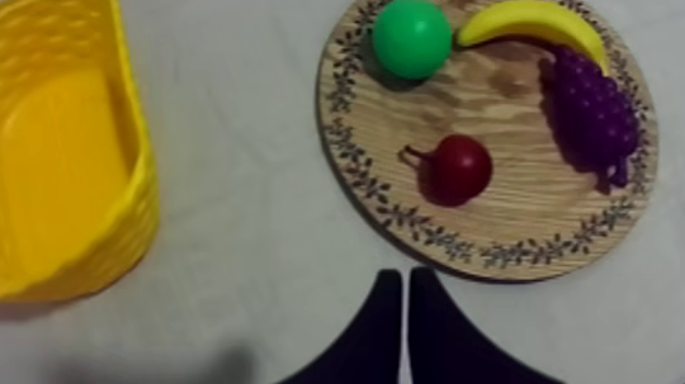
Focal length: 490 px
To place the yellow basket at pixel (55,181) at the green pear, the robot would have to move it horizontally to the right in the image.
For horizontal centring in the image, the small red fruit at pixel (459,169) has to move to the left.
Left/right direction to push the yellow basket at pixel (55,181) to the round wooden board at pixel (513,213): right.
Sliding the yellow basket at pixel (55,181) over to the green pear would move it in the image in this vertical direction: up.
